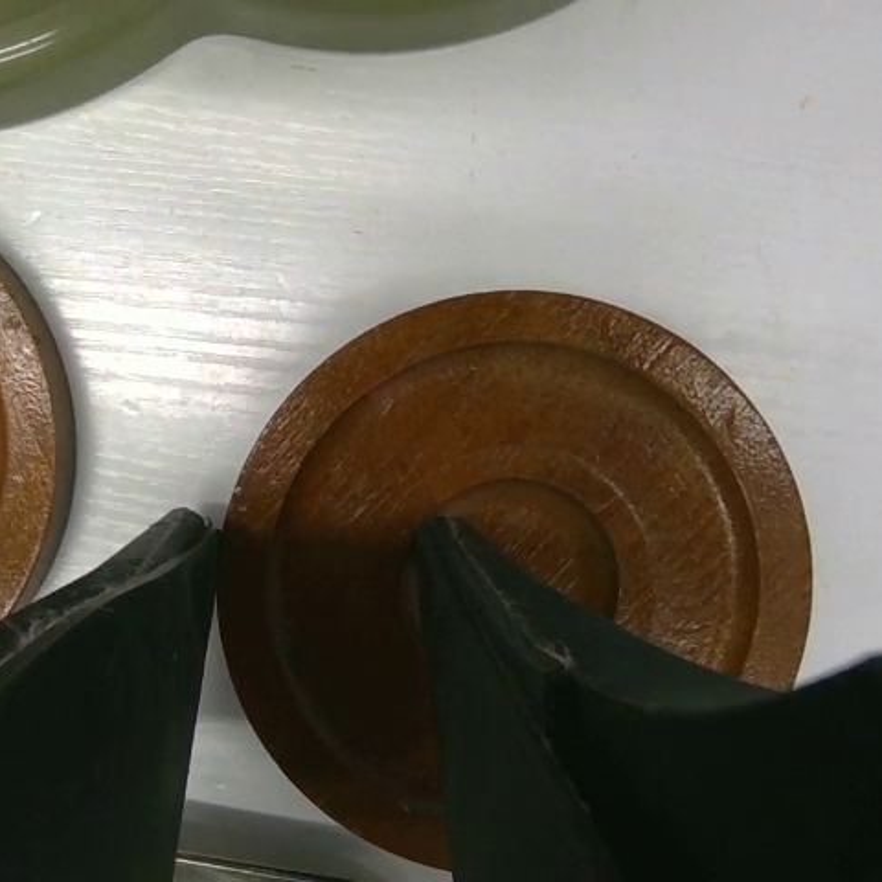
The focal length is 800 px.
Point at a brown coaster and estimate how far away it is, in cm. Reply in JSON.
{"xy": [515, 412], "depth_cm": 14.1}
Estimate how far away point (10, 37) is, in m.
0.14
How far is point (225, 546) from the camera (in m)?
0.14
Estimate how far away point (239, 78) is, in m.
0.15
